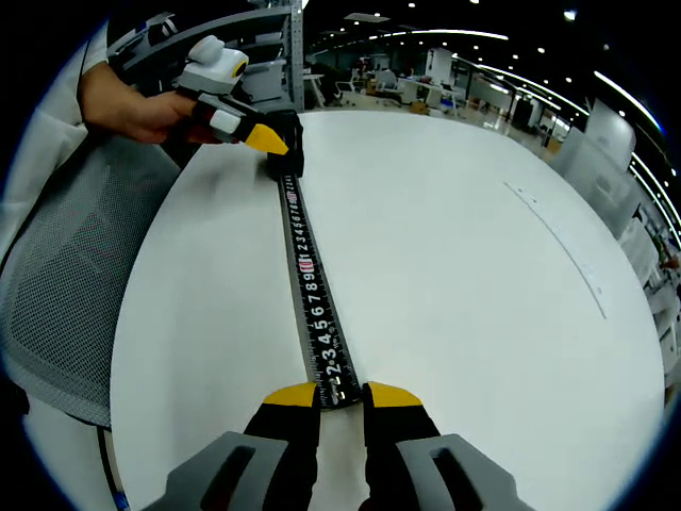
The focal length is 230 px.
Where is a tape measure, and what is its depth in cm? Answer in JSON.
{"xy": [325, 348], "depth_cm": 12.9}
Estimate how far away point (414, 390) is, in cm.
12.0
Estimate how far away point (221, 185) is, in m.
0.26
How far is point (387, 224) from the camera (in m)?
0.21
